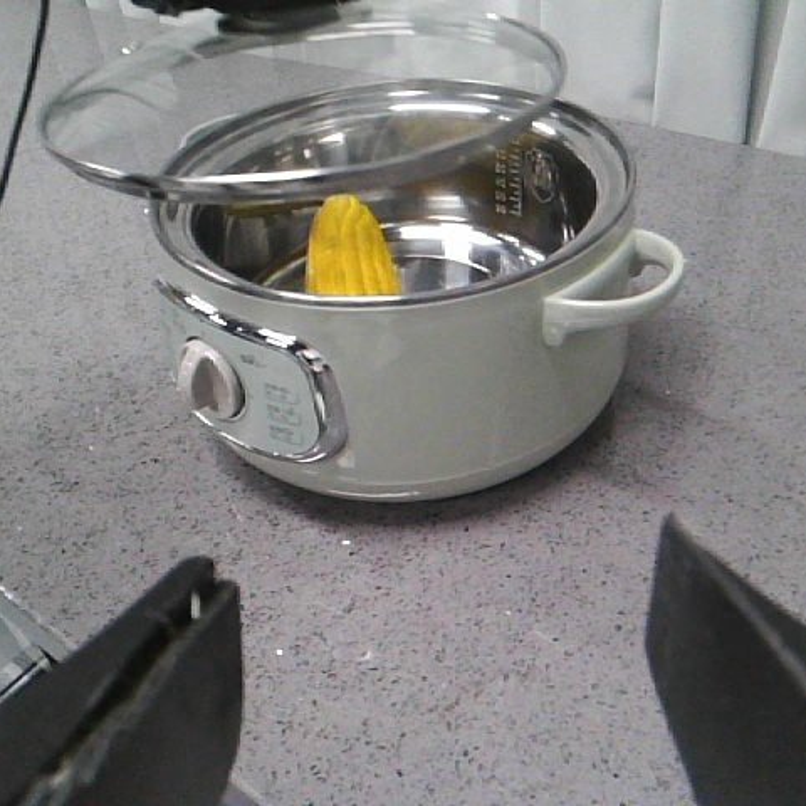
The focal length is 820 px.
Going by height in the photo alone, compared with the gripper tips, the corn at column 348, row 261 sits higher.
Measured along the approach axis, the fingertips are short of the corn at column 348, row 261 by 33.2 cm.
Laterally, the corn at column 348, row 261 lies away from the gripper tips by 4.5 cm to the left.
